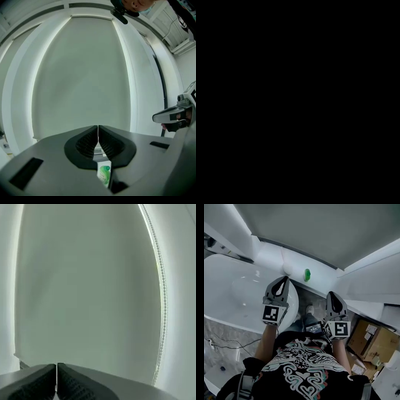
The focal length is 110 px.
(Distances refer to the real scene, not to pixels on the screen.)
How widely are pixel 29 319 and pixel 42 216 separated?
637 millimetres

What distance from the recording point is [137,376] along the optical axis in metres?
0.294

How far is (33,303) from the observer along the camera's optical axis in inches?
19.74

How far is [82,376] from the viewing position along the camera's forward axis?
7.8 centimetres

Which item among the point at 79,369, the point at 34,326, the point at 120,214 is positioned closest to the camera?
the point at 79,369

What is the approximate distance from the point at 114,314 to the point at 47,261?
0.392 m

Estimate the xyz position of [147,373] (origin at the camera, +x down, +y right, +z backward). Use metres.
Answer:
(0.190, 0.151, -0.286)

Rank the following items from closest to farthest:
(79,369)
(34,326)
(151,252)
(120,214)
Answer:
(79,369) → (151,252) → (120,214) → (34,326)

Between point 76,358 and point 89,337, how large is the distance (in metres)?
0.102

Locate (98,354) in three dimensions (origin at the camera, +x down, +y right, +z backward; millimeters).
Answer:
(170, 7, -349)

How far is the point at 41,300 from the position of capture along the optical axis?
18.72 inches

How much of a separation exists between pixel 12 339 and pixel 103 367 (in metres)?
0.666

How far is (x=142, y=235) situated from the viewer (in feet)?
1.025

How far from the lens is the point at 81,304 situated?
385 millimetres

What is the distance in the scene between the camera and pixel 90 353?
35.9 cm

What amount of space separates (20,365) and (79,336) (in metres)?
0.682

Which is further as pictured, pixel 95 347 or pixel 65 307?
pixel 65 307

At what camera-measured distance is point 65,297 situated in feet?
1.362

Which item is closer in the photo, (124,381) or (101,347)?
(124,381)

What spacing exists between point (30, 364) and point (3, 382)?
24.66 inches

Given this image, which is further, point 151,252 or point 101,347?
point 101,347

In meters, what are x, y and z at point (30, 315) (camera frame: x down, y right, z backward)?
(0.074, -0.354, -0.511)

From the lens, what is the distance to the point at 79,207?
408 millimetres
